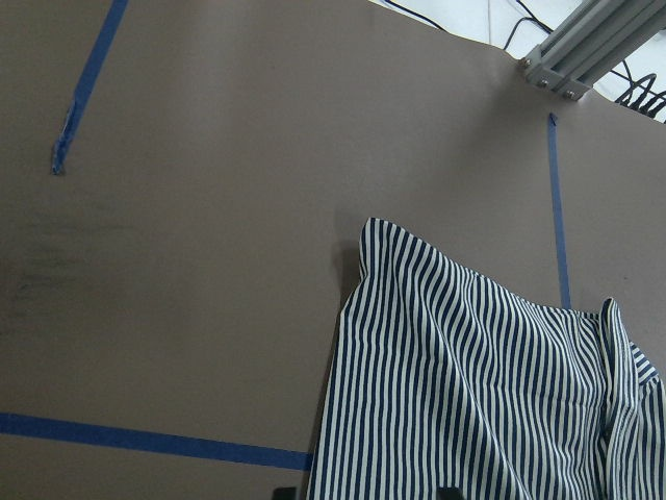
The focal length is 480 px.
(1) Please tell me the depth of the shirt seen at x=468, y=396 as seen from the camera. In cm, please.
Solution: Depth: 32.7cm.
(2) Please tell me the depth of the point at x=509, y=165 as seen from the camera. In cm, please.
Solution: Depth: 44.2cm.
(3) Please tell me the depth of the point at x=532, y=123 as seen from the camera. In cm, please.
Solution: Depth: 47.2cm.
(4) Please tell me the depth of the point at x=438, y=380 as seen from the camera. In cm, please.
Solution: Depth: 33.2cm.
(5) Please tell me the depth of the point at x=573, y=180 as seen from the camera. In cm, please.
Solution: Depth: 46.4cm.
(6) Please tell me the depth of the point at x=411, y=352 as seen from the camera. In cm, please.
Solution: Depth: 34.0cm.
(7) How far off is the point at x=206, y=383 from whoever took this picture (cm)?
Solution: It's 28.9cm away.
